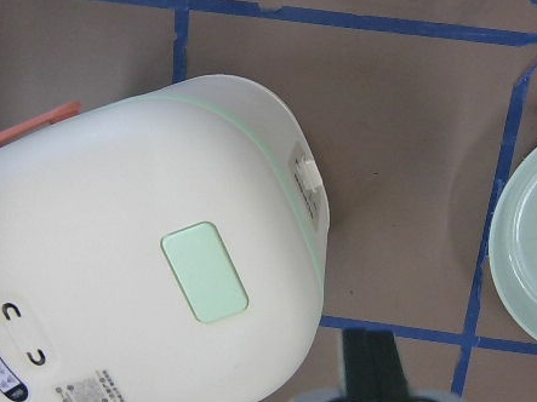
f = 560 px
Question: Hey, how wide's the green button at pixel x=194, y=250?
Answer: roughly 0.026m

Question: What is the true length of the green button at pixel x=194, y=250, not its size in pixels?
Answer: roughly 0.044m

